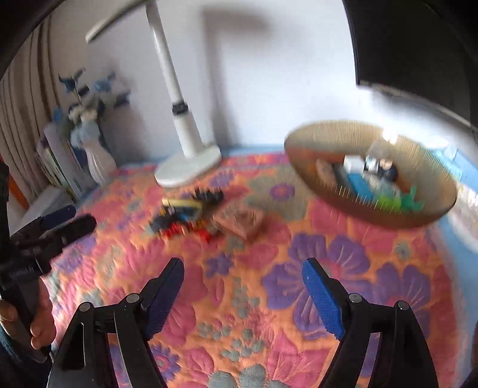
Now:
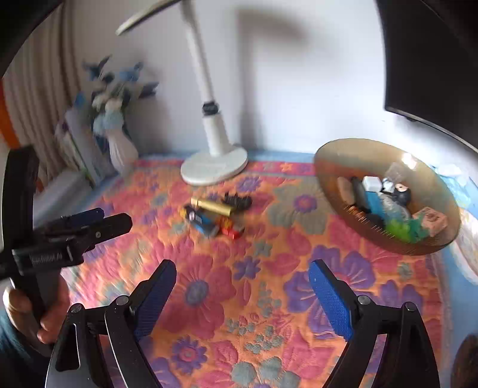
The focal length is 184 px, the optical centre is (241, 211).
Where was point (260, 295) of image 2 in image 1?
[235, 293]
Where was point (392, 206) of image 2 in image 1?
[379, 185]
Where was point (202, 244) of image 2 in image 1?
[173, 244]
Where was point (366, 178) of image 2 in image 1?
[346, 159]
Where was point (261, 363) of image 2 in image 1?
[242, 372]
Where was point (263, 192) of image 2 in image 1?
[236, 185]
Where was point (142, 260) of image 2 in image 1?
[115, 266]
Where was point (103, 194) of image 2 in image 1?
[83, 206]
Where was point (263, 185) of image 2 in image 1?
[237, 179]
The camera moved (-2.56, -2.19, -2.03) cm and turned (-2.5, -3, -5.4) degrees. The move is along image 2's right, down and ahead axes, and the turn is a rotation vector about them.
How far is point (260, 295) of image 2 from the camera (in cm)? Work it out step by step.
In image 1: (235, 293)
Lens distortion: too large to triangulate
Depth ≈ 19.0 cm
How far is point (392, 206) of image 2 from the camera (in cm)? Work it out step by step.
In image 1: (379, 185)
Lens distortion: too large to triangulate
Depth ≈ 22.9 cm
